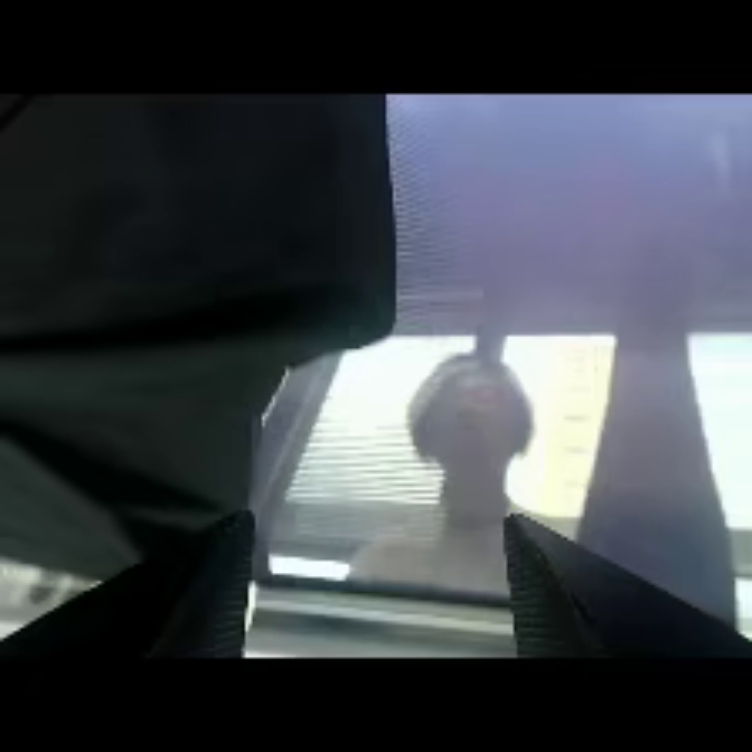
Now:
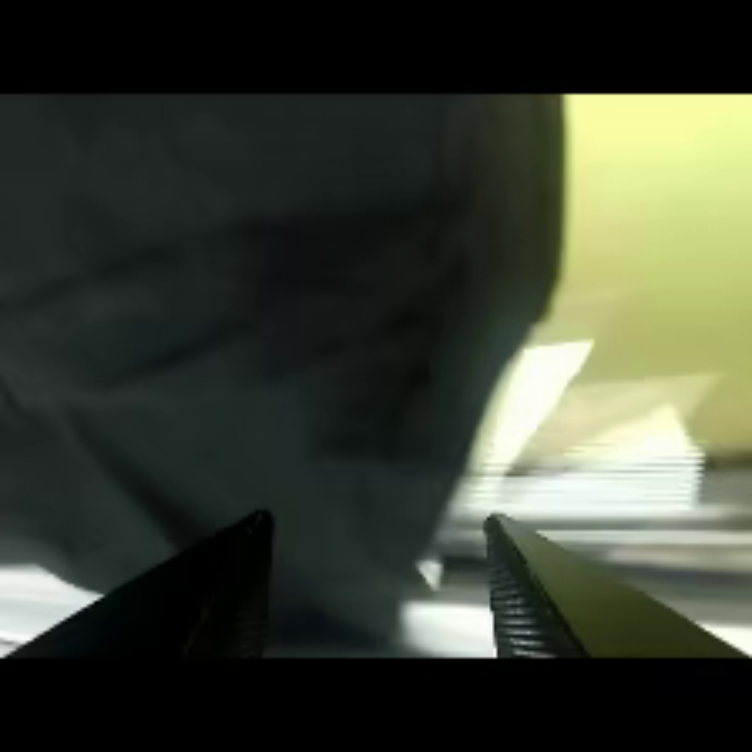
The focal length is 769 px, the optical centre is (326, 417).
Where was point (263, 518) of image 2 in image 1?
on the gripper
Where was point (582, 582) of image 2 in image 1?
on the gripper
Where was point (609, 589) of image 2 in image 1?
on the gripper
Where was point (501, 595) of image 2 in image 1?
on the gripper
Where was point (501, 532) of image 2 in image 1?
on the gripper
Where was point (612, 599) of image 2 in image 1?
on the gripper
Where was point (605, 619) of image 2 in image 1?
on the gripper
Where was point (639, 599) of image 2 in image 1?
on the gripper
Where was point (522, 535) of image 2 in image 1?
on the gripper
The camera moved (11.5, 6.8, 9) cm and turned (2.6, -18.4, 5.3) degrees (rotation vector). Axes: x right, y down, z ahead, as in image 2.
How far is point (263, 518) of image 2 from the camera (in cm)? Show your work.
Same point in image 1: it moves with the camera, so can't triangulate
Estimated depth ≈ 16.0 cm
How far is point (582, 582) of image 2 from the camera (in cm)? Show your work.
Same point in image 1: it moves with the camera, so can't triangulate
Estimated depth ≈ 12.4 cm
